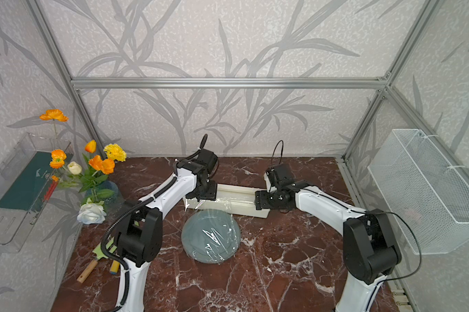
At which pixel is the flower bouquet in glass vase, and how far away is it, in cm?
(94, 180), 85.4 cm
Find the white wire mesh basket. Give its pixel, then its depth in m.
(441, 216), 0.619 m
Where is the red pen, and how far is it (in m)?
(52, 188), 0.708 m
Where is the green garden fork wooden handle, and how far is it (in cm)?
(91, 266), 88.0 cm
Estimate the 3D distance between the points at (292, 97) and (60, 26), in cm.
85.9
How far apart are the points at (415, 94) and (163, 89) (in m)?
0.897
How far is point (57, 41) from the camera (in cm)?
85.3
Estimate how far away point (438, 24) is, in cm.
76.6
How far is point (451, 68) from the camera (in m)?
0.734
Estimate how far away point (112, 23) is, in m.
0.819
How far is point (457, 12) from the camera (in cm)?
71.3
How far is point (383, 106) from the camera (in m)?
1.016
